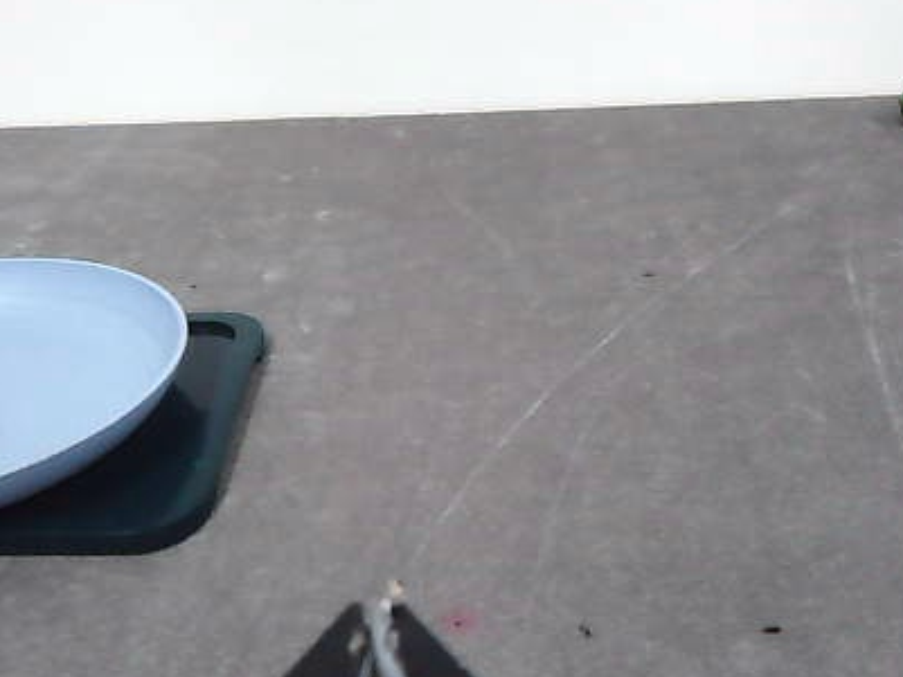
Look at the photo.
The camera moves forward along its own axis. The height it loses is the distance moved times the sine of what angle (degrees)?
28
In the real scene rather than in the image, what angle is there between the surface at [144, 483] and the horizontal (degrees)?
2
